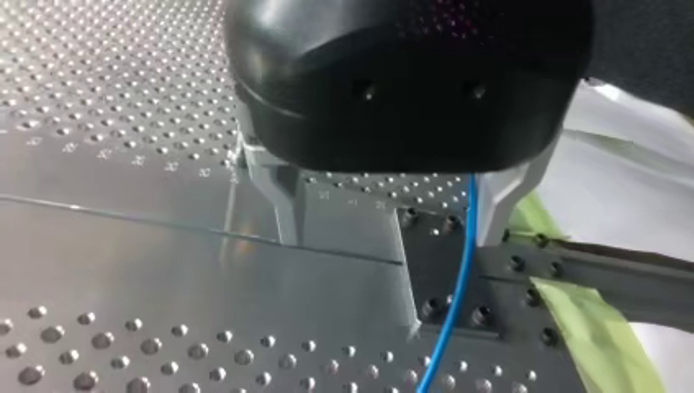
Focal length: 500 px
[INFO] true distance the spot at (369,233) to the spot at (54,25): 32.9 cm.
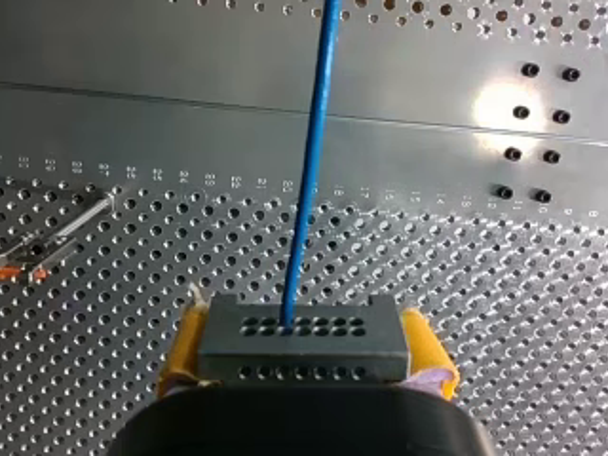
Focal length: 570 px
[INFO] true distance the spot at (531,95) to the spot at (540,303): 16.8 cm.
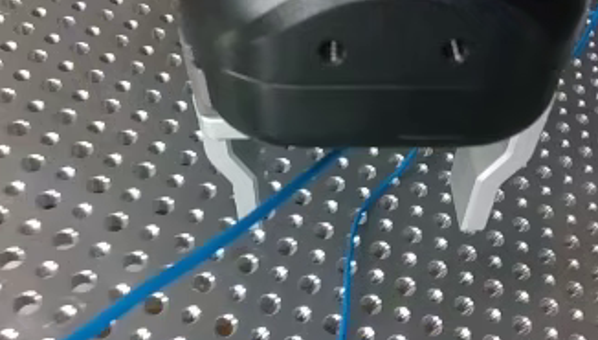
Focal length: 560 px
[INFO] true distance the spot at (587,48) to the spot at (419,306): 26.0 cm.
